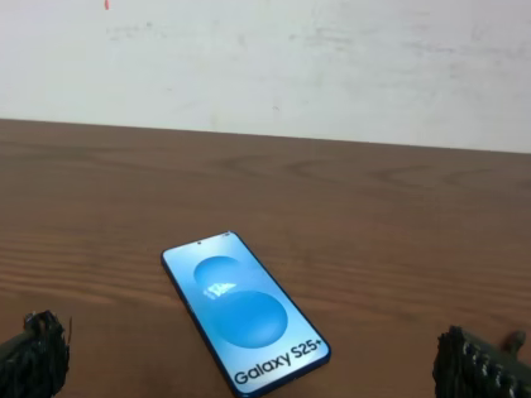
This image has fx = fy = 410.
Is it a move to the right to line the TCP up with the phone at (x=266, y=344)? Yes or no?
yes

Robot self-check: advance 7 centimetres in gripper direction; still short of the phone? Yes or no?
yes

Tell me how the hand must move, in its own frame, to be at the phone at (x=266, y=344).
1.1 centimetres to the right / 14.0 centimetres down / 14.6 centimetres forward

